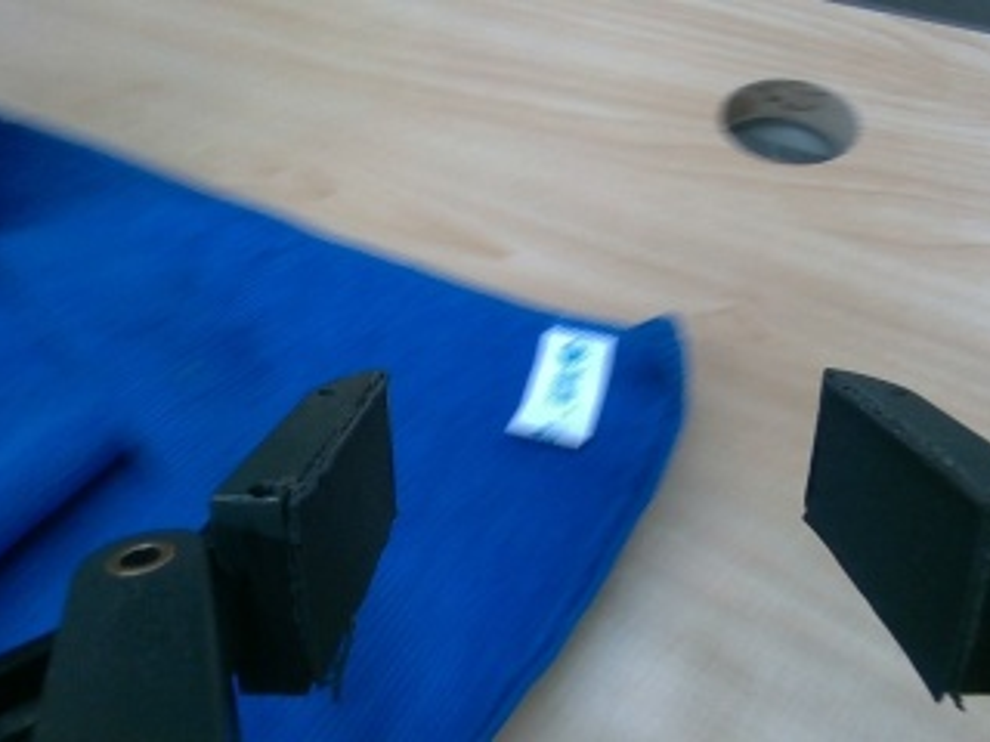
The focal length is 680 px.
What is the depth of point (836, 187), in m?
0.23
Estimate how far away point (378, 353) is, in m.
0.20
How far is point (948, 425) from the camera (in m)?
0.08
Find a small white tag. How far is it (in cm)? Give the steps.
Pixel: (555, 418)
Edges: (532, 374), (602, 398)
Size in pixels = √((602 - 532)² + (398 - 374)²) = 74 px
True size ≈ 2.1 cm
Distance = focal length · true size / size in pixels = 680 · 2.1 / 74 = 19.3 cm
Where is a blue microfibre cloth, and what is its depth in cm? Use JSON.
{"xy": [125, 316], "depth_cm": 20.7}
